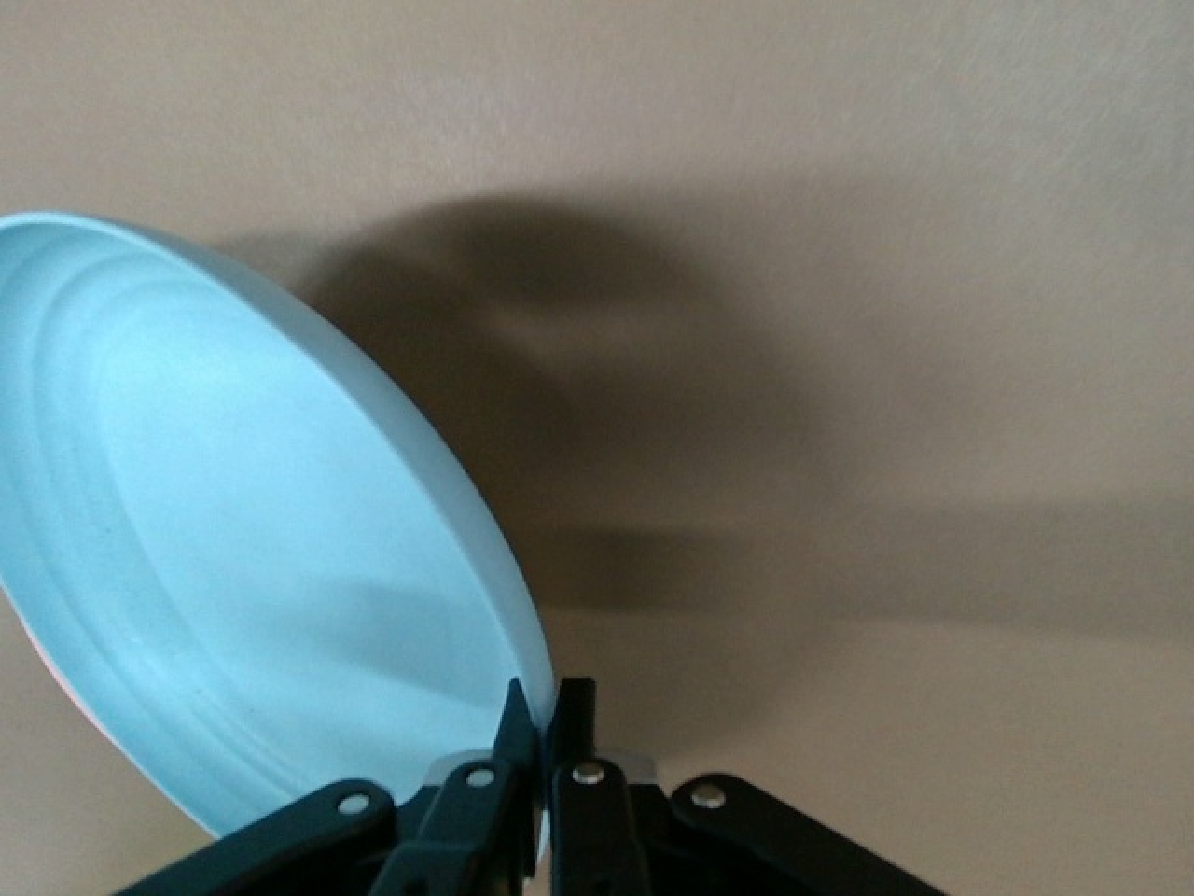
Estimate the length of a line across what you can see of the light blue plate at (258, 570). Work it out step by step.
Real size ≈ 16.2 cm
Opposite edges: (43, 213), (386, 784)
Size in pixels = √((386 − 43)² + (784 − 213)²) = 666 px
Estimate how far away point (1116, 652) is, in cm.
19.0
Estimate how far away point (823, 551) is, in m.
0.206
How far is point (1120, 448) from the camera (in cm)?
17.2
